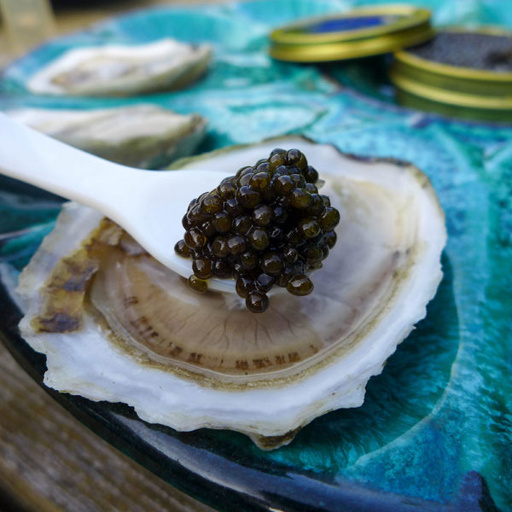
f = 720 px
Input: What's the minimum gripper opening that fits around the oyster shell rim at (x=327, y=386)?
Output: The real width of the oyster shell rim at (x=327, y=386) is roughly 53 mm.
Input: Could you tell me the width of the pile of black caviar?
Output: The width of the pile of black caviar is 23 mm.
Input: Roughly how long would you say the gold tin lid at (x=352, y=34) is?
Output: Lengthwise, the gold tin lid at (x=352, y=34) comes in at around 54 mm.
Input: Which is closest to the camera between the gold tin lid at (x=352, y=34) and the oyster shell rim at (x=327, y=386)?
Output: For the gold tin lid at (x=352, y=34) versus the oyster shell rim at (x=327, y=386), closer to the camera is the oyster shell rim.
